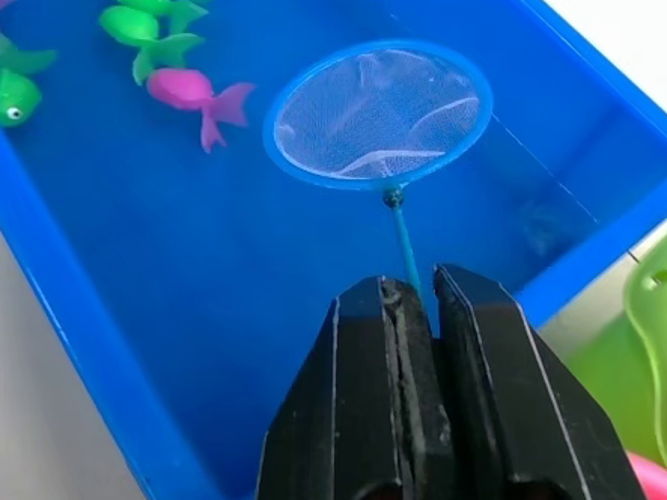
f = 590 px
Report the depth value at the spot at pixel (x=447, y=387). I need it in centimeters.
7.1 centimeters from the camera.
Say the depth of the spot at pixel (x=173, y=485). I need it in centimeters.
About 11.6 centimeters from the camera.
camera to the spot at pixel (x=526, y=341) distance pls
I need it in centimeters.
I'd estimate 6.8 centimeters.
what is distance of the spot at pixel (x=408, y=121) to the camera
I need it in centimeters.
That's 18.7 centimeters.
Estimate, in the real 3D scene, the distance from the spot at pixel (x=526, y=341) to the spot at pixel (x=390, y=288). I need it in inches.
approx 0.8 inches
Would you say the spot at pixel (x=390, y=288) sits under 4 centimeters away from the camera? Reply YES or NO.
NO.
